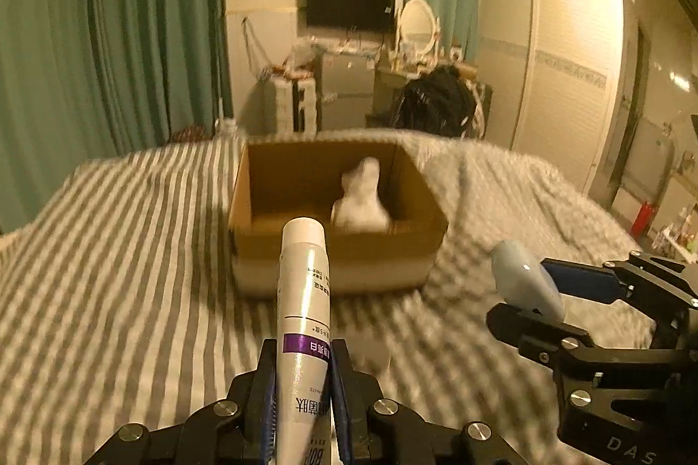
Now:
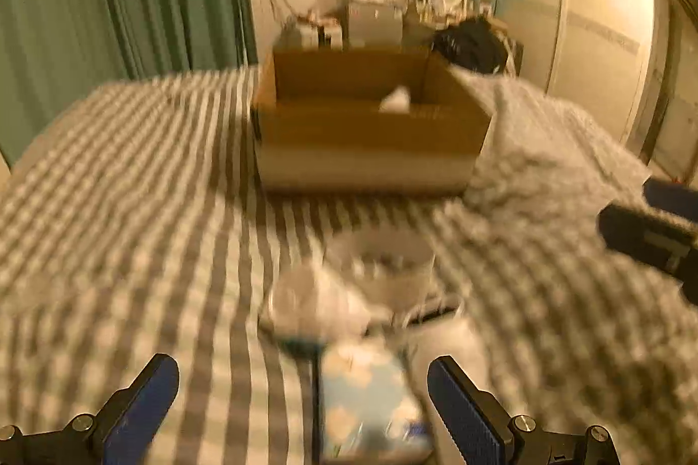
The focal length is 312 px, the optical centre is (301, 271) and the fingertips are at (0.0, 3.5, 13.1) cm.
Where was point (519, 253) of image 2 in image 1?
[465, 359]
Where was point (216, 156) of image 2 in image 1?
[196, 254]
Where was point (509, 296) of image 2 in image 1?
[452, 401]
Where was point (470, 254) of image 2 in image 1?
[422, 357]
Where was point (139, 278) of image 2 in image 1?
[145, 398]
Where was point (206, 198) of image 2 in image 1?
[191, 308]
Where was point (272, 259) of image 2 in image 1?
[251, 364]
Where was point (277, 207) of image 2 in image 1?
[253, 309]
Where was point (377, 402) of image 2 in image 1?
out of view
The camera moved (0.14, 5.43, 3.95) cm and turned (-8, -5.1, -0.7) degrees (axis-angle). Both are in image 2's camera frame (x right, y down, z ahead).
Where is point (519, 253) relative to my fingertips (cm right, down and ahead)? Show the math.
Match in image 1: (465, 359)
Lens distortion: too large to triangulate
Depth: about 17.5 cm
Right of the camera: about 14.9 cm
Down from the camera: about -1.2 cm
From the fingertips = (right, down, depth) - fingertips = (14.9, -1.2, 17.5) - (0.0, 3.5, 13.1) = (14.9, -4.7, 4.4) cm
Is that point where the fingertips would close? no
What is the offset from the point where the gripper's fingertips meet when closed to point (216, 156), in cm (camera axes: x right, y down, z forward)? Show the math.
Match in image 1: (196, 254)
Lens distortion: too large to triangulate
Depth: about 32.3 cm
Right of the camera: about -9.5 cm
Down from the camera: about -12.8 cm
From the fingertips = (right, down, depth) - fingertips = (-9.5, -12.8, 32.3) - (0.0, 3.5, 13.1) = (-9.5, -16.3, 19.2) cm
Is that point where the fingertips would close? no
